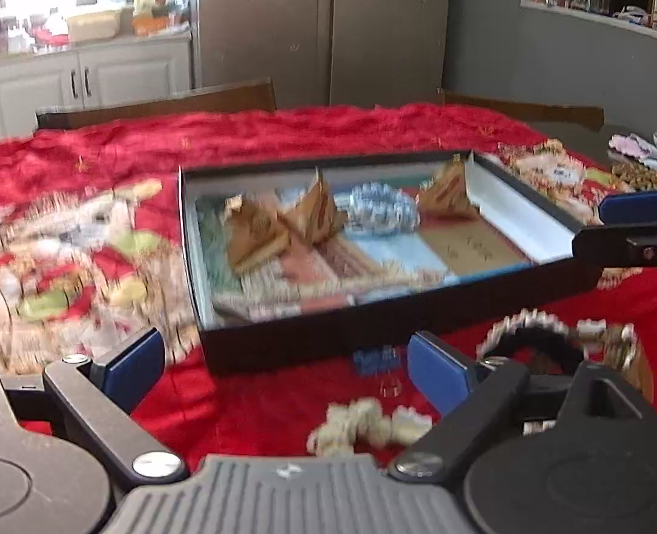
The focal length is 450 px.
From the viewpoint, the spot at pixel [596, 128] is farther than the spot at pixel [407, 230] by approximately 21.0 inches.
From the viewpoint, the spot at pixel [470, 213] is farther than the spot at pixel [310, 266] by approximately 2.8 inches.
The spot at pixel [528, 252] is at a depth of 14.7 inches.
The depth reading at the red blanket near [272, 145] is 21.5 inches.
